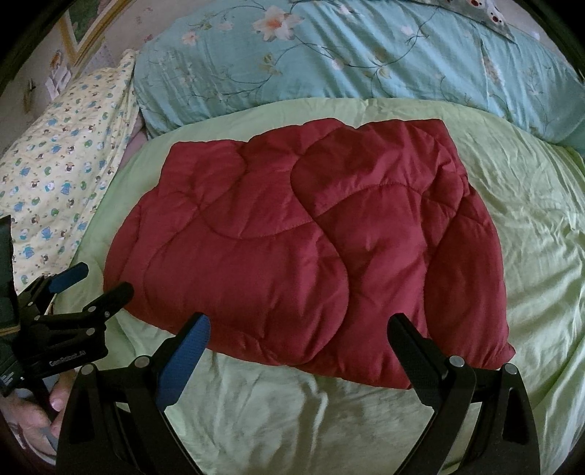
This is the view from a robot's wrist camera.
Is distance camera to the spot at pixel [379, 125] smaller than 20 inches? (yes/no)
yes
Let me know the depth of the spot at pixel [240, 170]. Measure in inches.
10.2
What's the distance from my viewpoint to the spot at pixel [348, 388]? Measure in inches.
6.9
Which is farther out, the spot at pixel [148, 303] or the spot at pixel [358, 421]?
spot at pixel [148, 303]
How much distance separates the camera from the spot at pixel [135, 251]? Measure in inches.
8.8
I'd like the distance from the camera to the spot at pixel [389, 187]. Measure in inches.
7.5
Determine the distance from the spot at pixel [348, 388] to the spot at pixel [135, 251]. Measure in inches.
11.0
